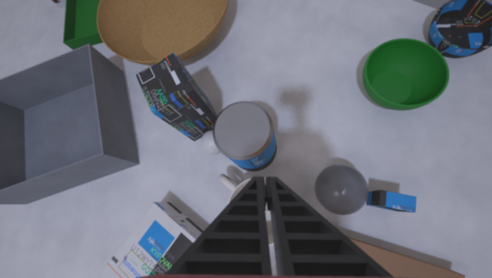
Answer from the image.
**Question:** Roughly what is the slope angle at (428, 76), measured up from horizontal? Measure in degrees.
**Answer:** 62

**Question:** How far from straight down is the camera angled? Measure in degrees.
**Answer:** 18

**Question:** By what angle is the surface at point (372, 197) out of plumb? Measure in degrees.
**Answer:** 0

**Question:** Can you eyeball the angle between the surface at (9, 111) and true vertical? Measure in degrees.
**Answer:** 0

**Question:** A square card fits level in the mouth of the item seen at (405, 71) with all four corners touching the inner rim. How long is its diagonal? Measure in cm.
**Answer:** 10.0

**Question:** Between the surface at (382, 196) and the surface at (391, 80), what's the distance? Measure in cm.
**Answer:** 19.5

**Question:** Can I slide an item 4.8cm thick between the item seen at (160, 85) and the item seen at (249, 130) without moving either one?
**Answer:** no

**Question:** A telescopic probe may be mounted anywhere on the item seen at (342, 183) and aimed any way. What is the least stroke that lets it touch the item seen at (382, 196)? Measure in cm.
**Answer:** 0.9

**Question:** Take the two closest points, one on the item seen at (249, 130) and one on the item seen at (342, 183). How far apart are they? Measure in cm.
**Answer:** 6.7

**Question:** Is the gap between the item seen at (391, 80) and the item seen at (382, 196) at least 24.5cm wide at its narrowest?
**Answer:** no

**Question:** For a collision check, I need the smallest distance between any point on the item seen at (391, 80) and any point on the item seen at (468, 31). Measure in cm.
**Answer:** 3.1

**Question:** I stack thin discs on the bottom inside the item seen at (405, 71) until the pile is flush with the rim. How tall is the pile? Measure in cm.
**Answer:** 4.7

